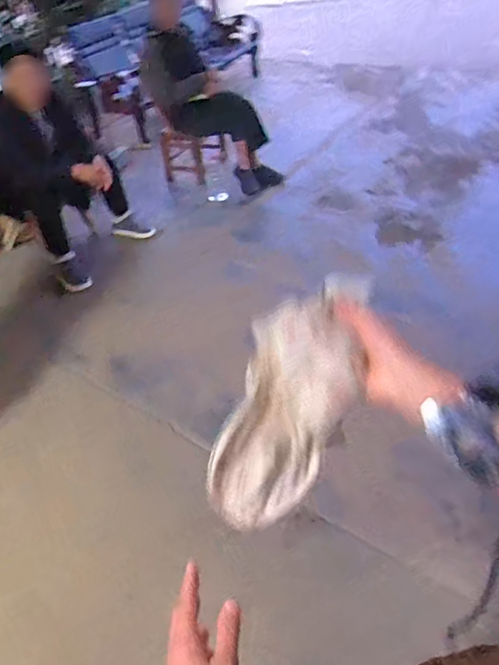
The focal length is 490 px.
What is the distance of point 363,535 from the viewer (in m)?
1.459

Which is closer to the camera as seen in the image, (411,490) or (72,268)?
(411,490)

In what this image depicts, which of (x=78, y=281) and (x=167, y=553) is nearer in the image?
(x=167, y=553)

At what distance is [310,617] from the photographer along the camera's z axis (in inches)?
50.66

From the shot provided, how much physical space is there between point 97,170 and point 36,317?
78.3 cm

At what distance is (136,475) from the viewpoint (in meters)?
1.695

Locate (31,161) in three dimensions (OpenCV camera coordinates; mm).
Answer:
(-1014, -791, 2260)

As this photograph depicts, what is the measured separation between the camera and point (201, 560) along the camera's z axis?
158.4 centimetres

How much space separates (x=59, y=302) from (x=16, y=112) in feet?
2.872

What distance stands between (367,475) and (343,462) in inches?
3.06

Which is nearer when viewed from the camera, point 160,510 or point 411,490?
point 411,490

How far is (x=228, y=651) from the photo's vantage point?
0.408 m

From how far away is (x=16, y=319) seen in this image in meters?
2.368

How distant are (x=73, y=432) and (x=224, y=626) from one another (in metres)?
1.496

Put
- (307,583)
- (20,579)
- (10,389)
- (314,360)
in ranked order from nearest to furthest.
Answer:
(314,360)
(307,583)
(20,579)
(10,389)

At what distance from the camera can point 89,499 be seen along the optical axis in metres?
1.658

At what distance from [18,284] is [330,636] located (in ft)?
6.550

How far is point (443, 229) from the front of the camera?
2.706 meters

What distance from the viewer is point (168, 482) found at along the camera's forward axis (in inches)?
66.18

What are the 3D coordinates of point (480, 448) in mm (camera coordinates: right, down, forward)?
(188, 95, 397)

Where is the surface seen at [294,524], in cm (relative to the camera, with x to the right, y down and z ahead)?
(13.8, 58.2, 147.6)

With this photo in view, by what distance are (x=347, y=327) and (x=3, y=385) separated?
2.282 metres

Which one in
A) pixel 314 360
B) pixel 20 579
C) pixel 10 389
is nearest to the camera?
pixel 314 360
